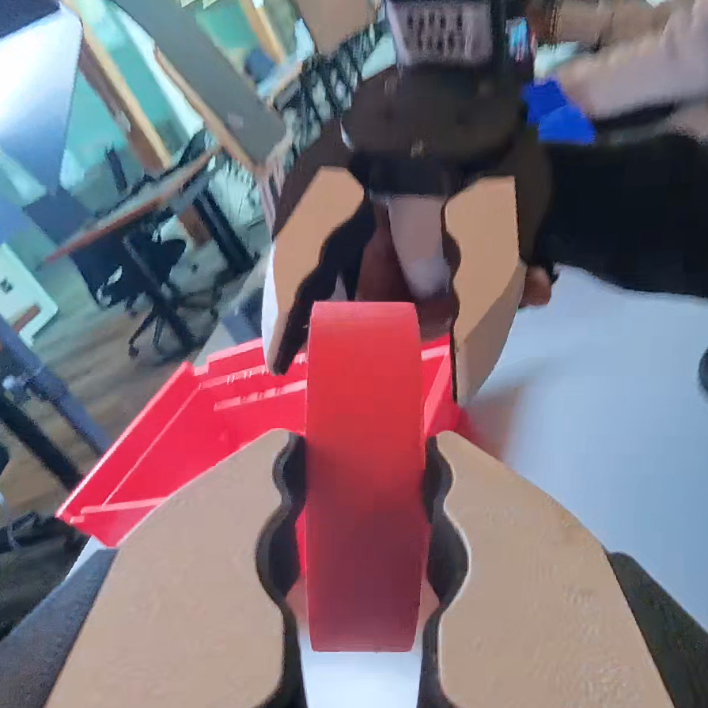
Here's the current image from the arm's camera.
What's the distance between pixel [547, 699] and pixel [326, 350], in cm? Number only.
8.7

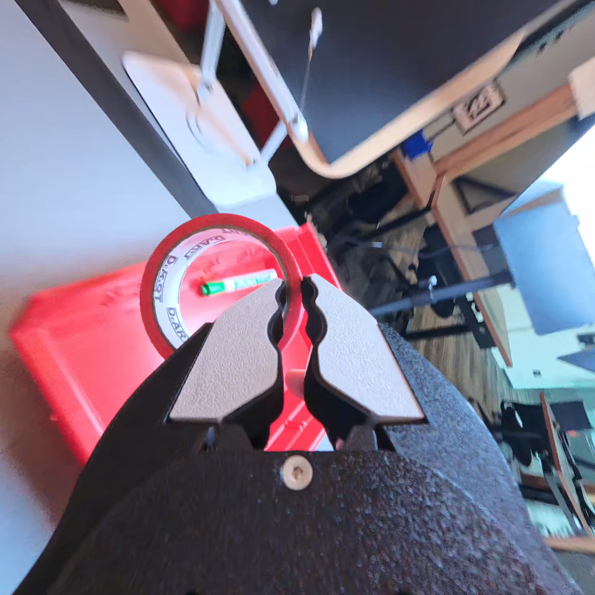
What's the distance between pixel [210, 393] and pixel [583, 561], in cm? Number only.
81.5

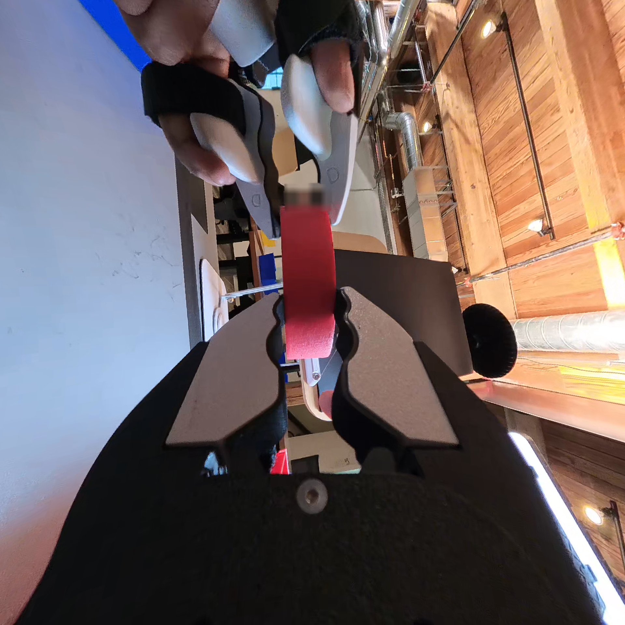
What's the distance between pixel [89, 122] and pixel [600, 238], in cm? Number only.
252.2

